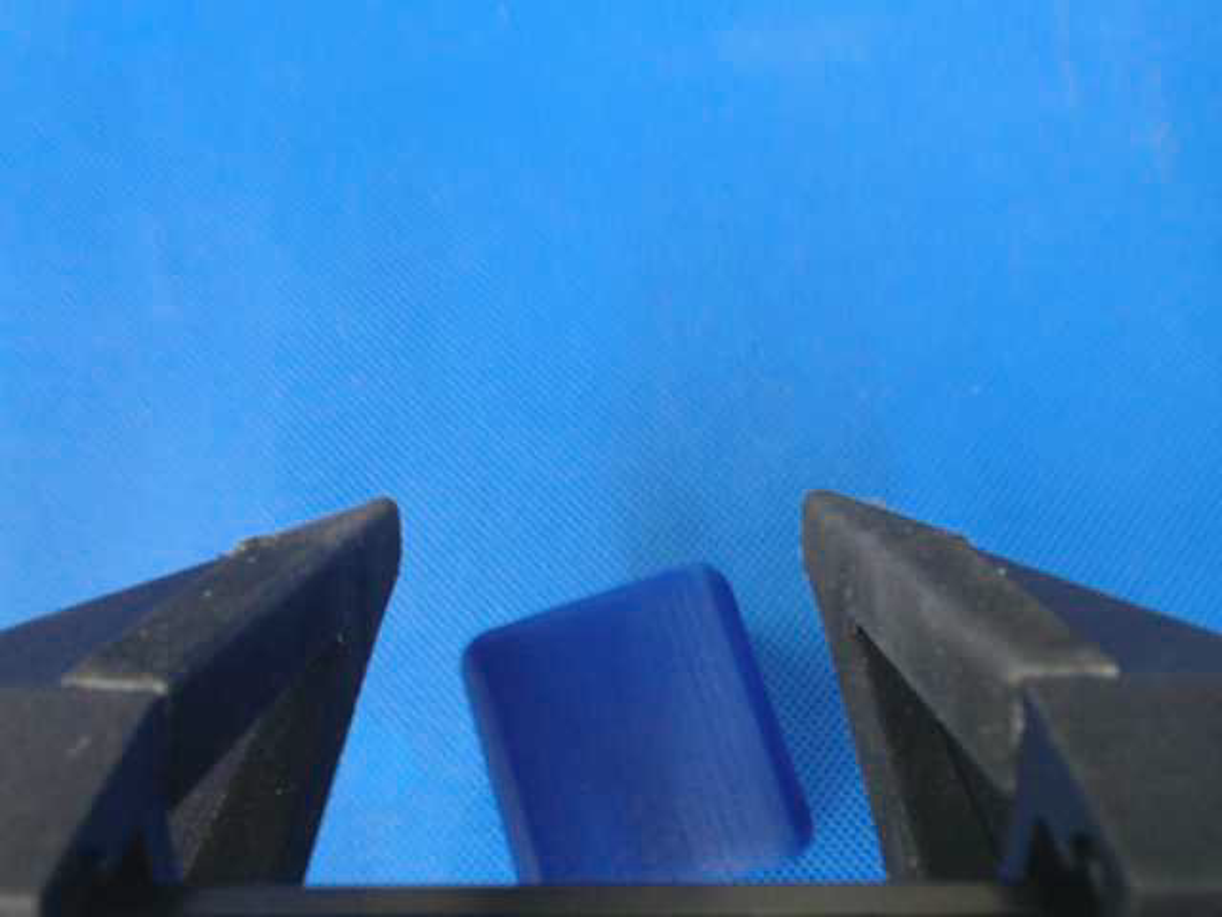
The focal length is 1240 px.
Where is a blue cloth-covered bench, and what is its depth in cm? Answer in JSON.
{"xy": [573, 249], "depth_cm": 22.9}
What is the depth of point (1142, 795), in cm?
8.0
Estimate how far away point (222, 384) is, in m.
0.229
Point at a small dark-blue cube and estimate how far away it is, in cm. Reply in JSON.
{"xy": [634, 723], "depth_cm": 16.2}
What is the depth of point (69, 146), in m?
0.249
